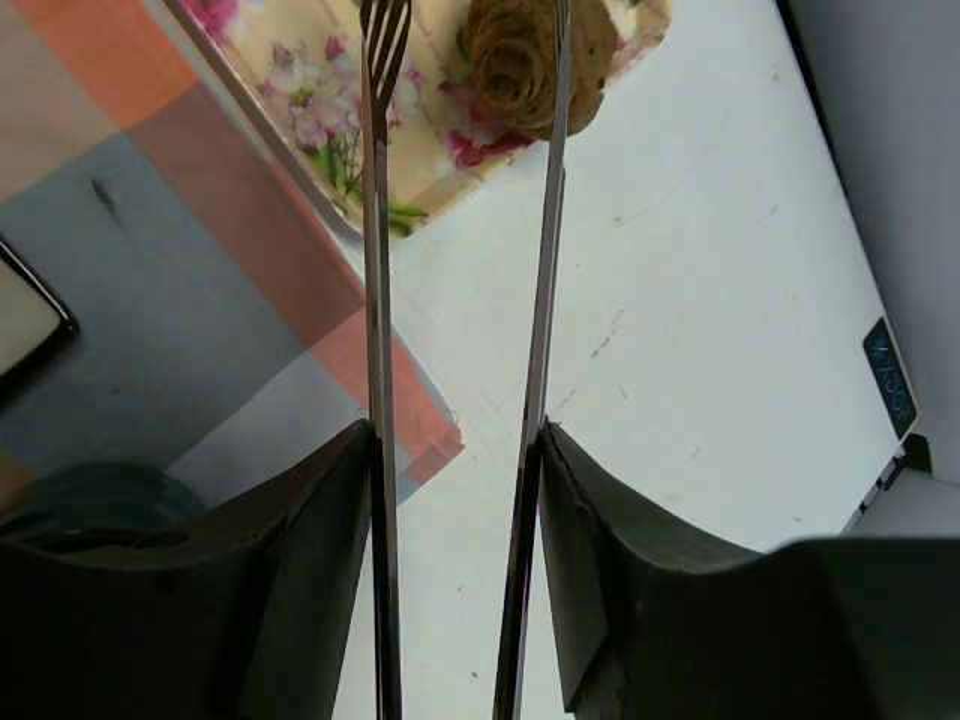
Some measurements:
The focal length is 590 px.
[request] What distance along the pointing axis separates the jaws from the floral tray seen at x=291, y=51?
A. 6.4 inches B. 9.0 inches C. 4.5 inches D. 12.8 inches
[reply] A
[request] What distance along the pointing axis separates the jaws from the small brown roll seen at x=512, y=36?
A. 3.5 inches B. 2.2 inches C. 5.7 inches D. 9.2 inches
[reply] C
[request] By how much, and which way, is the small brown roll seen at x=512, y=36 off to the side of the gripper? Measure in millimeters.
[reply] Right: 17 millimeters.
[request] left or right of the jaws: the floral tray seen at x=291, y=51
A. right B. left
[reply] B
